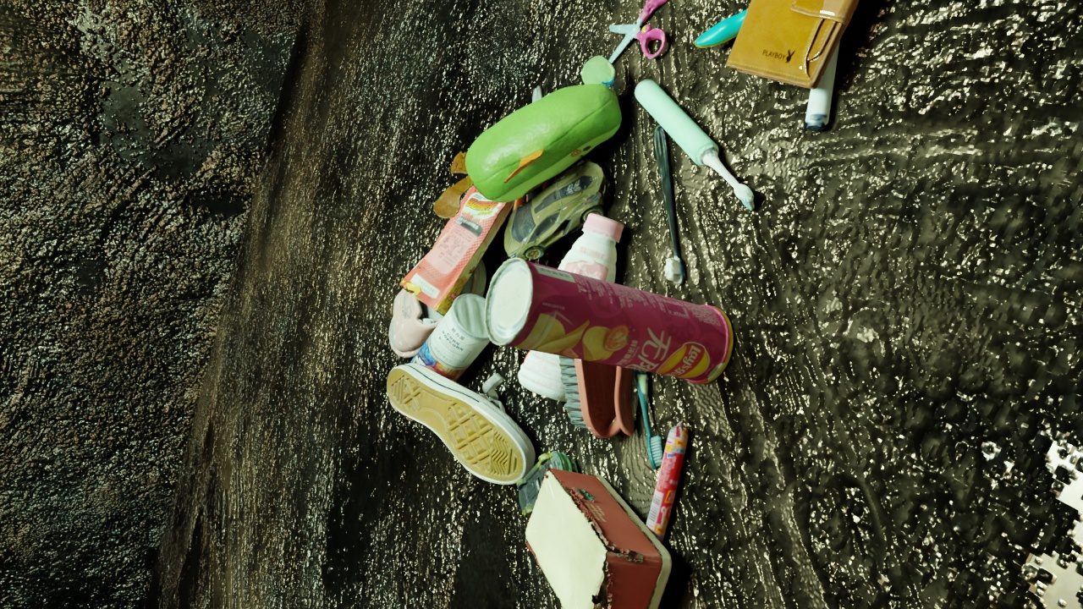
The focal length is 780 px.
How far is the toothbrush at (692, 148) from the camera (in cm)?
74.5
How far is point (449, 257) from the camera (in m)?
1.02
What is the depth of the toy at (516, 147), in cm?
89.1
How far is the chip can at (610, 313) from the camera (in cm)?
64.4
